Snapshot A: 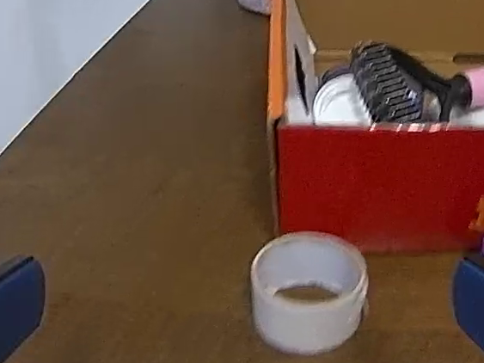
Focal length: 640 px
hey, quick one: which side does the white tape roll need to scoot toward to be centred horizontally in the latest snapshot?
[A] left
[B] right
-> [A] left
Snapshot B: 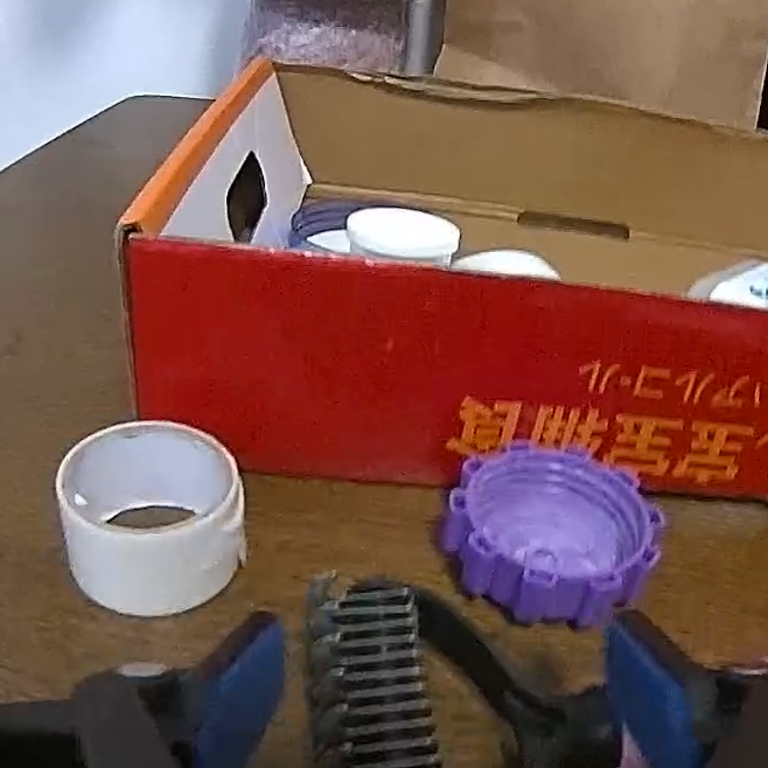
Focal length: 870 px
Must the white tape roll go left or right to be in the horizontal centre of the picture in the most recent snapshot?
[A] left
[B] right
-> [B] right
